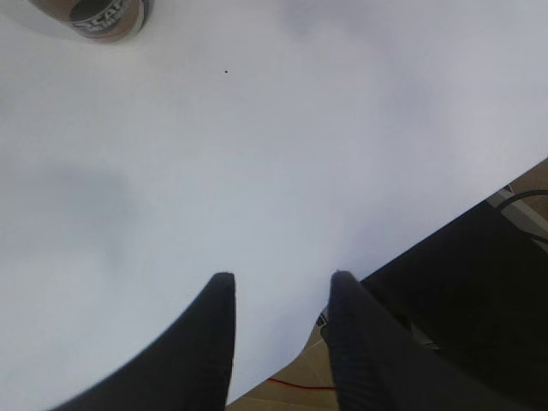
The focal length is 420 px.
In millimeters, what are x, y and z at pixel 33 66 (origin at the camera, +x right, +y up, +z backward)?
(-173, 90, -307)

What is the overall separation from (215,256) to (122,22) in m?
0.177

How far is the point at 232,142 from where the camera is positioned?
320 millimetres

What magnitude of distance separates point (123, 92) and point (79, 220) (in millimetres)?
102

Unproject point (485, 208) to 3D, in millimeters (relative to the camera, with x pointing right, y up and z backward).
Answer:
(308, -25, -618)

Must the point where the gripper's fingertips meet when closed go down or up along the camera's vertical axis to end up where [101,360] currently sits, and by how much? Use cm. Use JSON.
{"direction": "down", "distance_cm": 10.3}

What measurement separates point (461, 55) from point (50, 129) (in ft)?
1.016

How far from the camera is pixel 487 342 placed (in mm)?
537

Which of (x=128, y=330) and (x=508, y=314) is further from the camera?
(x=508, y=314)

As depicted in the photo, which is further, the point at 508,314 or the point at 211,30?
the point at 508,314

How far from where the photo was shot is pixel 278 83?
316 mm

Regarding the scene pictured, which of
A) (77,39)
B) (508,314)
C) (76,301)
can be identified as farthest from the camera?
(508,314)

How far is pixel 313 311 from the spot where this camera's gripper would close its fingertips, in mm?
232

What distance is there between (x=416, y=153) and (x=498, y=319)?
32.6 centimetres

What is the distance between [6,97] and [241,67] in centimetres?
17.2

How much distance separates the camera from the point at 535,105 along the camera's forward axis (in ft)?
1.071

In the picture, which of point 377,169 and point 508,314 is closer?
point 377,169

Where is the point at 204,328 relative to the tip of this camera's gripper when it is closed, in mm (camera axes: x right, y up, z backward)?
(-17, 4, 34)

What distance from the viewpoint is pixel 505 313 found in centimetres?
52.9

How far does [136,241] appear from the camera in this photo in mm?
327

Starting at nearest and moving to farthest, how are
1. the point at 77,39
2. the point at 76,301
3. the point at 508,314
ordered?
the point at 77,39 → the point at 76,301 → the point at 508,314

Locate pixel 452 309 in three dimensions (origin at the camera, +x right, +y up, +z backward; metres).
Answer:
(0.227, -0.151, -0.542)

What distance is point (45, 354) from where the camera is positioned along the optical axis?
0.336 meters

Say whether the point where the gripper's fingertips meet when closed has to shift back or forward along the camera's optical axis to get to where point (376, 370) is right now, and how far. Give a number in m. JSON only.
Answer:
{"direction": "back", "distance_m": 0.048}

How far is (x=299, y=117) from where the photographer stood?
1.049 feet

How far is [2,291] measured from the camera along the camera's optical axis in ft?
1.074

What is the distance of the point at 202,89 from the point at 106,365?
0.230 meters
